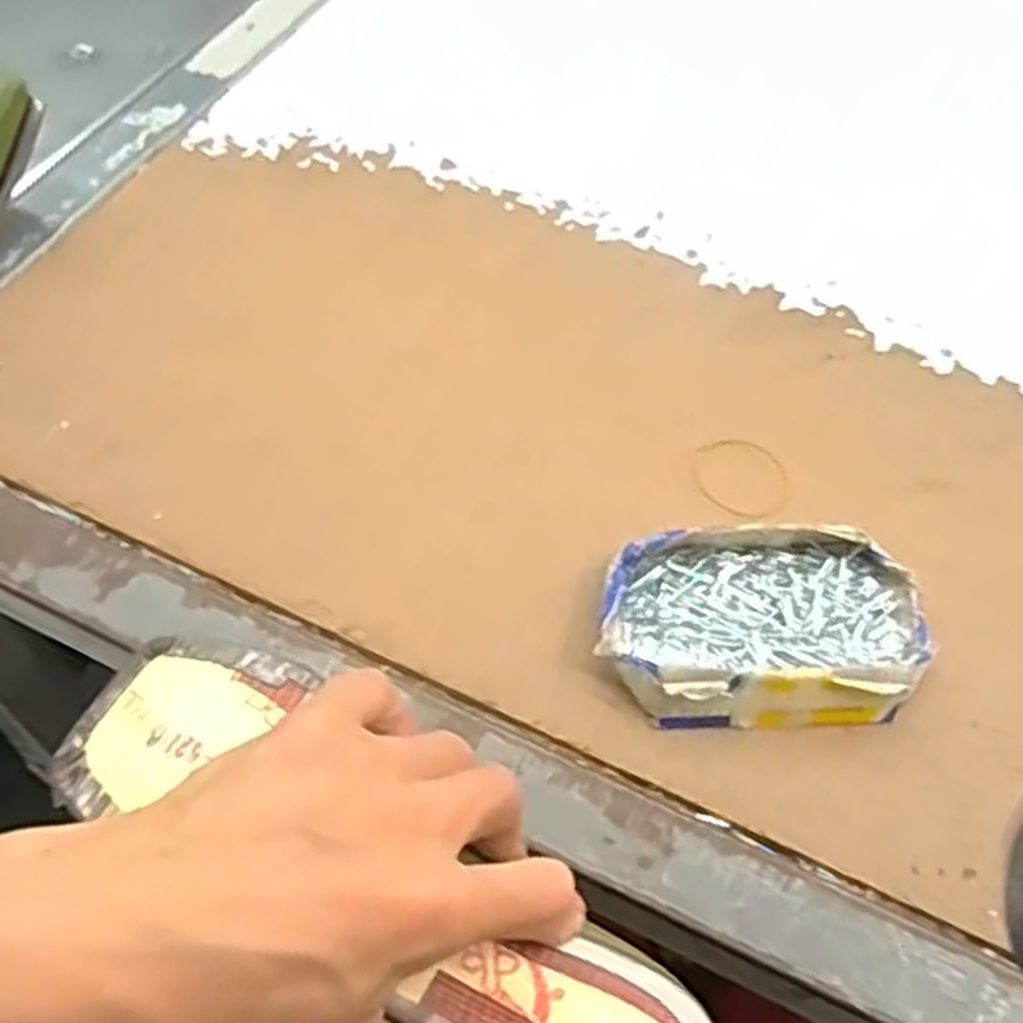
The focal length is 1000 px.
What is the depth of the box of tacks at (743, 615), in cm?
41.8
